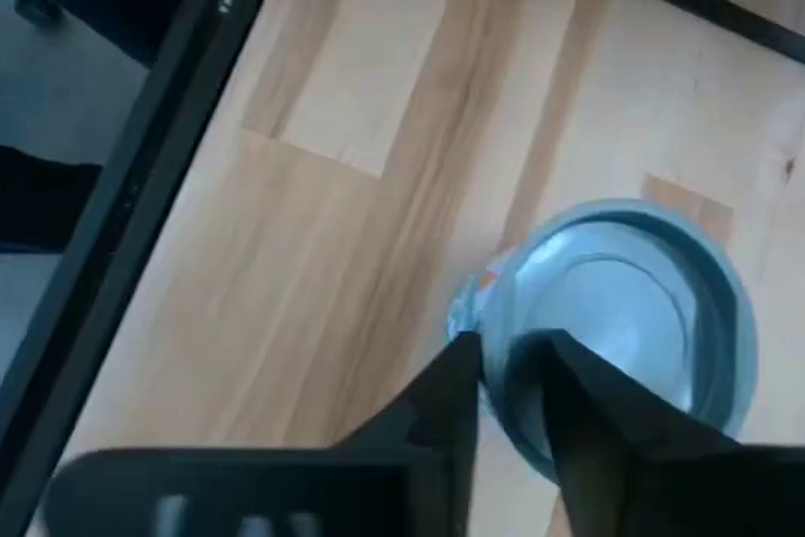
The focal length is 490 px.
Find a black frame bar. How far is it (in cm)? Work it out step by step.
Location: (60, 357)
Edges: (70, 244), (139, 276)
Apparent size = sqrt((139 - 70)**2 + (276 - 244)**2) = 76 px
Actual size ~ 2.0 cm
Distance from the camera = focal length * actual size / apparent size = 490 * 2.0 / 76 = 12.9 cm
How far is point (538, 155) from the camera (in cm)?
16.4
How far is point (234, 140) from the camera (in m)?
0.146
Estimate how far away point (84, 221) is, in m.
0.135
